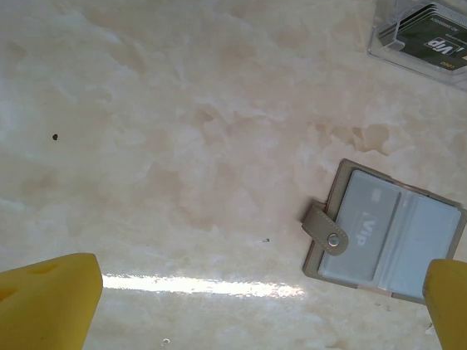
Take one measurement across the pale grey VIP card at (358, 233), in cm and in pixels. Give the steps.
True size ≈ 9.3 cm
Endpoints: (343, 280), (378, 179)
Size in the image = √((378 − 343)² + (280 − 179)²) = 107 px
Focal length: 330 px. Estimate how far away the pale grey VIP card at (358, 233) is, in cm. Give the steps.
Distance = focal length × true size / size in the image = 330 × 9.3 / 107 = 28.7 cm
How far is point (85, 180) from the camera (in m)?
0.215
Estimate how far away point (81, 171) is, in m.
0.214
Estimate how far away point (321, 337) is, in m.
0.289
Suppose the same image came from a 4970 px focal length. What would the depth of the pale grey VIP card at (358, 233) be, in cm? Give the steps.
Distance = focal length × true size / size in the image = 4970 × 9.3 / 107 = 432.0 cm
